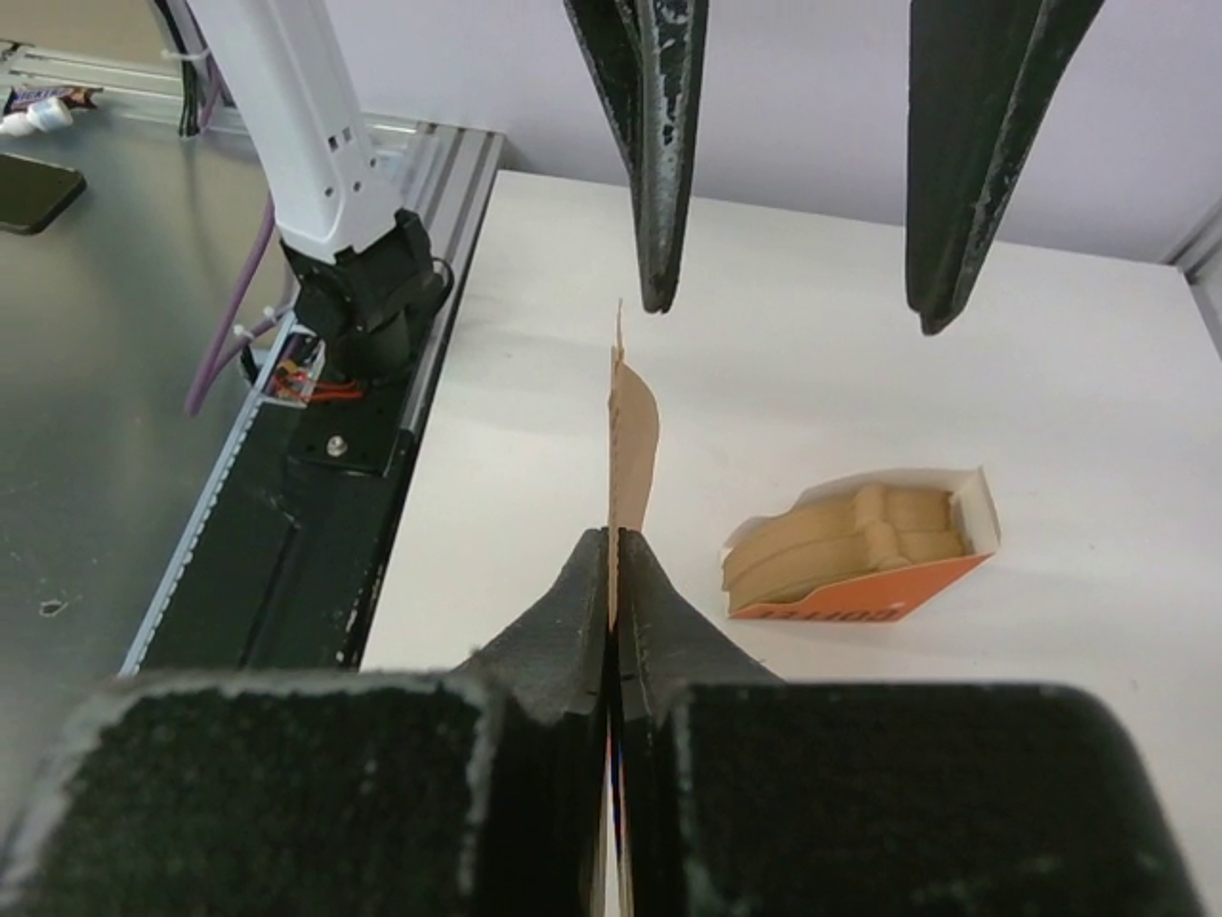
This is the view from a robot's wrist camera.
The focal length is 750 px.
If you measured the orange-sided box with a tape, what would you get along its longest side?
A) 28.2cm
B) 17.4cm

B

